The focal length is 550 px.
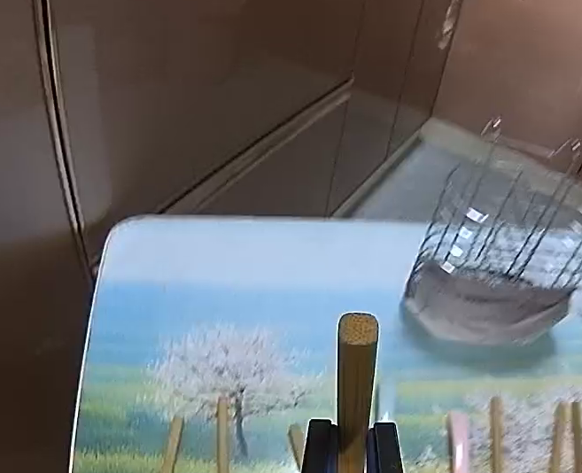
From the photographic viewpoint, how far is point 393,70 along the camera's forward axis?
1.082 meters

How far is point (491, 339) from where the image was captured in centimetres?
43.1

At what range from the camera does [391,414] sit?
40.6cm

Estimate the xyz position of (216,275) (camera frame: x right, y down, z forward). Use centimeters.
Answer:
(-6.8, 3.5, 49.8)

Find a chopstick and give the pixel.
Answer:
(355, 390)

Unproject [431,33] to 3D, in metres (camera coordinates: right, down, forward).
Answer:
(0.315, -0.480, 1.183)

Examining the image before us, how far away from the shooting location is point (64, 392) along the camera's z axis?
1.885 feet

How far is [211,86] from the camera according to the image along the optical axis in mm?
586

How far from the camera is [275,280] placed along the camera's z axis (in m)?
0.501

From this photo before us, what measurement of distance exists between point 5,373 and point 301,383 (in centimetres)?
29.7

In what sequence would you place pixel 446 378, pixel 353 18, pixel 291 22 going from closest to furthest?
pixel 446 378
pixel 291 22
pixel 353 18

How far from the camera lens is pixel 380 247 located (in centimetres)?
54.6

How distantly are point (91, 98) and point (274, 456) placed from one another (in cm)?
33.0

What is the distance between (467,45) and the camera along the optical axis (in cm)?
133.6

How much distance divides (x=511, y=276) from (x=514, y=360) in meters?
0.089

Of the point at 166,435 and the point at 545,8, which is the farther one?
the point at 545,8

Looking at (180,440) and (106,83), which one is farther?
(106,83)

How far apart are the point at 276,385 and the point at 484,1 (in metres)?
1.202
